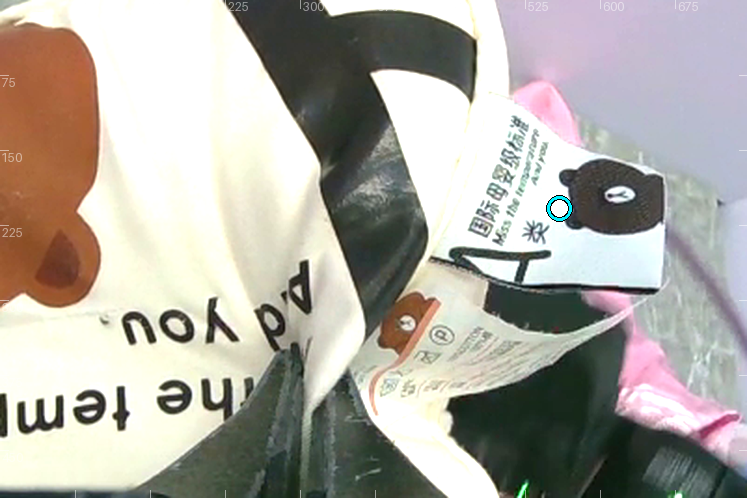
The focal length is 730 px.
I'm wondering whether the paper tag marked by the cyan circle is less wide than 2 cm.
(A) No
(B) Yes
(A)

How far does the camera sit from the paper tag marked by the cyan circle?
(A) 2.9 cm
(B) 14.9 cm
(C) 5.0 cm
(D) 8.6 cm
(B)

